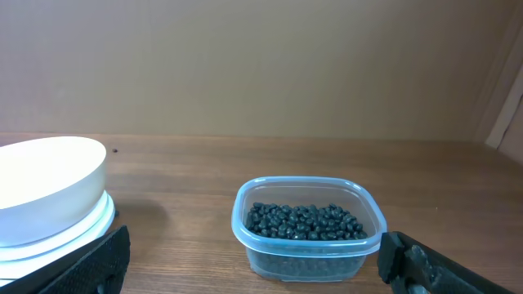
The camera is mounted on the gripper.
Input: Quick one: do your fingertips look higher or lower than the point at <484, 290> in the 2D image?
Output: Higher
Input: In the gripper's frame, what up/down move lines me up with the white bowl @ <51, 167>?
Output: Down by 4.5 in
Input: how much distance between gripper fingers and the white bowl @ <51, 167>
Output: About 16.3 in
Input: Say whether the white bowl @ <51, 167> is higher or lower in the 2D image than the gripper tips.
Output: Higher
